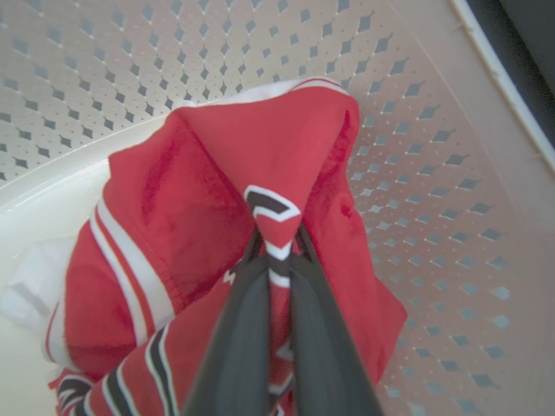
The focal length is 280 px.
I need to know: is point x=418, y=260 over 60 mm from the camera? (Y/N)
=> Y
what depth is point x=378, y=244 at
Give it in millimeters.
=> 170 mm from the camera.
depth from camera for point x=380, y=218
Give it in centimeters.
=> Maybe 16.2 cm.
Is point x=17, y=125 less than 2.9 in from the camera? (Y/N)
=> N
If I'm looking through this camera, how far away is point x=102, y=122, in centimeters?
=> Close to 16.3 cm.
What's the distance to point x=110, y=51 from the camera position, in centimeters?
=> Roughly 12.5 cm from the viewpoint.
